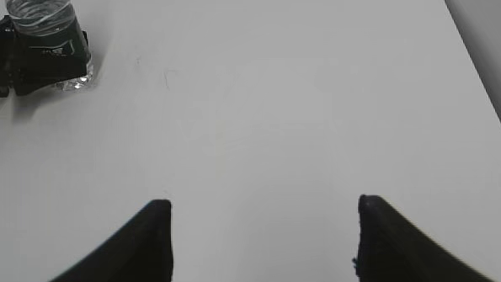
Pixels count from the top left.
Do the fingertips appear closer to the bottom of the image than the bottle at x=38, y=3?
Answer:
yes
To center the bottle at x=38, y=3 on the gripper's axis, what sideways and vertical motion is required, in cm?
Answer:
left 21.8 cm; up 3.0 cm
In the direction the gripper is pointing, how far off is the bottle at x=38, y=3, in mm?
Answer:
334 mm
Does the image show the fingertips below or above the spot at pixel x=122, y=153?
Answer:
below
